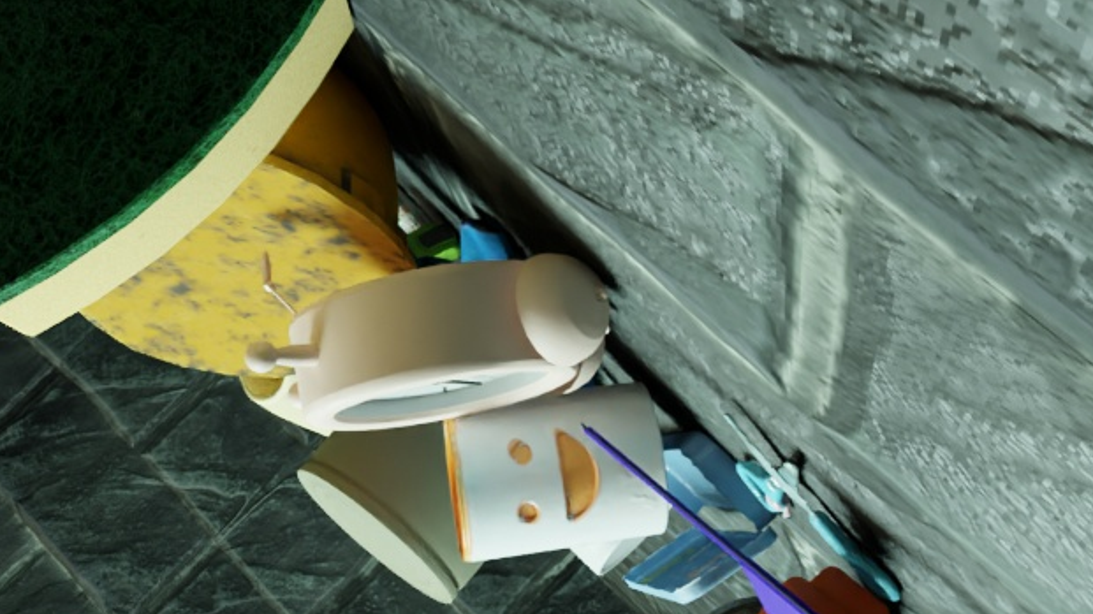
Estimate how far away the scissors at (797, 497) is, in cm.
72.9
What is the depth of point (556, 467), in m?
0.80
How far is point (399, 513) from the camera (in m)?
0.96
